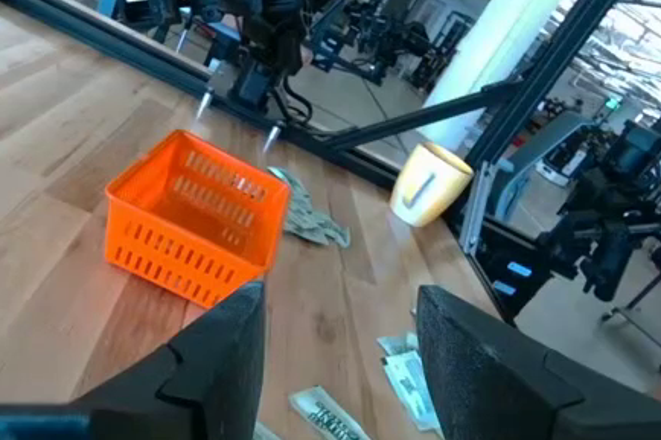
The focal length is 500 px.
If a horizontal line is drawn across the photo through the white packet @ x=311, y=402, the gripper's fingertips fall above it.
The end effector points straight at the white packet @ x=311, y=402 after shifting 1 centimetre to the left and 16 centimetres down.
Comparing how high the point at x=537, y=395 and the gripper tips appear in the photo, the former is lower.
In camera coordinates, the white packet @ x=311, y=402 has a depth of 32 centimetres.
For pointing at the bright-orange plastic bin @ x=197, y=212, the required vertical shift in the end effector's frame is down.
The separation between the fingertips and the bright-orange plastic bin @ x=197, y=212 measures 35 centimetres.
